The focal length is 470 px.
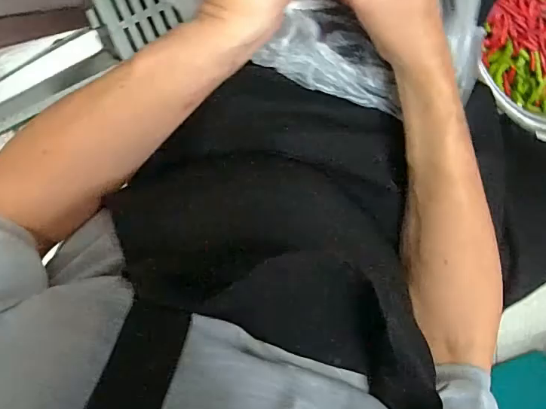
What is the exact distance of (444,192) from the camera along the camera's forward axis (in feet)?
1.079

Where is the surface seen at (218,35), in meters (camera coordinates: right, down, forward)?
(-0.033, -0.109, 0.285)

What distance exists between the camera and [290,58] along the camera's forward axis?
13.83 inches

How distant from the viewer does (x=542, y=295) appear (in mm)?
1166

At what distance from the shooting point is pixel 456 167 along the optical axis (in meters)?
0.323

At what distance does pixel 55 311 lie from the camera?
19.8 cm

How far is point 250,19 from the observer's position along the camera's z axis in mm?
283

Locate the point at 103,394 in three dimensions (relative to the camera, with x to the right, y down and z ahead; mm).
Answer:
(-58, 70, 149)

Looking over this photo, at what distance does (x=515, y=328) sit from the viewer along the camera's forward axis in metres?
1.203

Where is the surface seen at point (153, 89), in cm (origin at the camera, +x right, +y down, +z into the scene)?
(-7.8, -7.7, 29.4)

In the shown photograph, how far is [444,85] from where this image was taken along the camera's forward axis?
314 millimetres

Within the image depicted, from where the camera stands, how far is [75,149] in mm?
288
